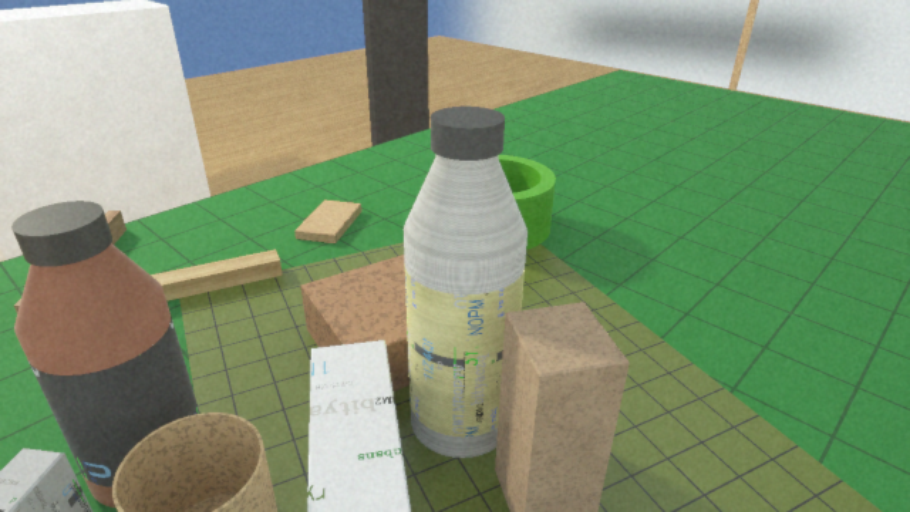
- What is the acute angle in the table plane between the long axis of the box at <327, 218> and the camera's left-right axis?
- Roughly 78°
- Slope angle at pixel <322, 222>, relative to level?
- Roughly 0°
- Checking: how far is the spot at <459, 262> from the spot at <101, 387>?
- Roughly 152mm
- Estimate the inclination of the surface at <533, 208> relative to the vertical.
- Roughly 0°
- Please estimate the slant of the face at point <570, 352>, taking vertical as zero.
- Roughly 90°
